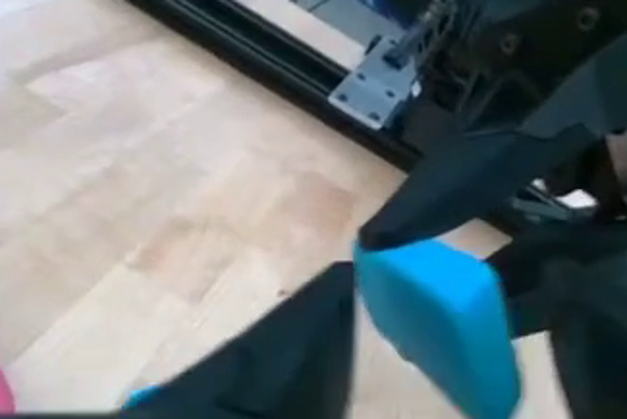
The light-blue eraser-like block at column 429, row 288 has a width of 3.1cm.
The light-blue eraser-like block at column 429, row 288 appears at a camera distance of 9.8cm.
